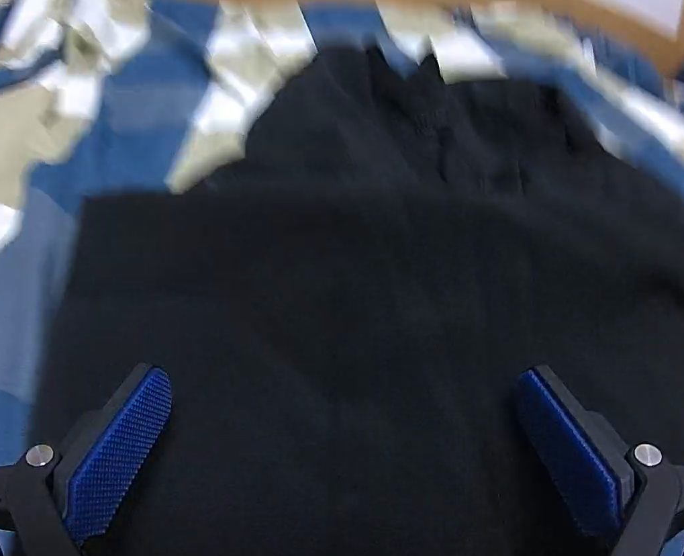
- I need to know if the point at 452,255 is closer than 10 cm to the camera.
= No
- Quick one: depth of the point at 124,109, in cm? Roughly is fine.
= 37
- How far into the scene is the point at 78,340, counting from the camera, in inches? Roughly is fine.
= 5
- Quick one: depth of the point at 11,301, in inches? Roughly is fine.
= 7
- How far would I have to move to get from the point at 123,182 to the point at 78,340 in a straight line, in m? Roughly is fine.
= 0.19
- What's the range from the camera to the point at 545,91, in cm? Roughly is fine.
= 40
